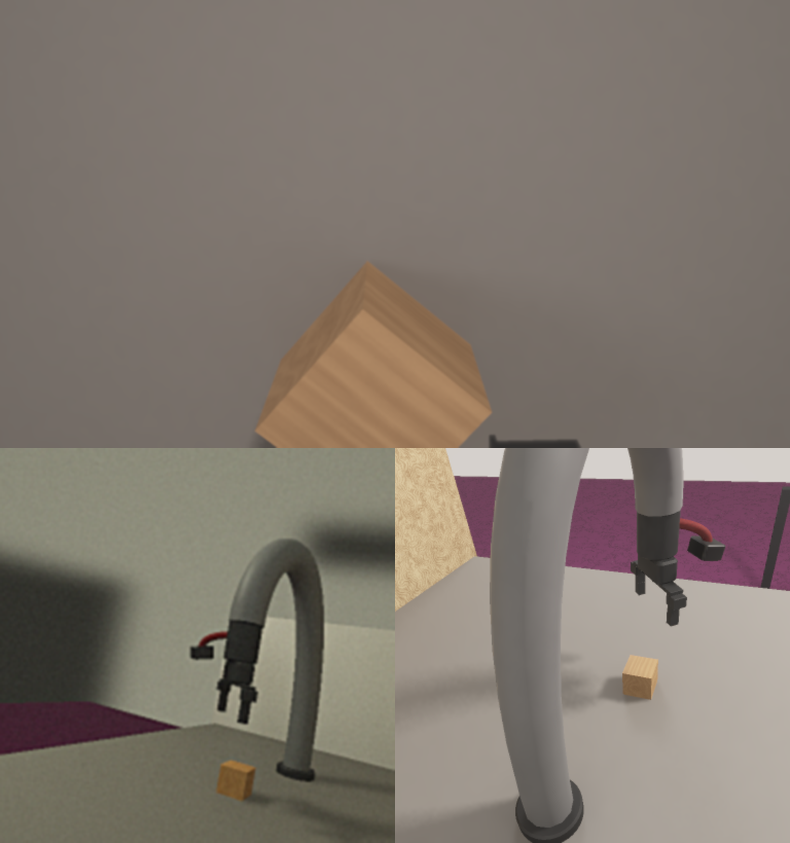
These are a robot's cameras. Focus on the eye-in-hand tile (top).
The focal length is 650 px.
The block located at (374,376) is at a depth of 19.5 centimeters.
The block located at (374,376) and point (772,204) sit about 15.8 centimeters from each other.
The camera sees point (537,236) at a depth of 23.8 centimeters.
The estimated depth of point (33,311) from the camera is 24.2 centimeters.
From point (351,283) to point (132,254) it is 8.1 centimeters.
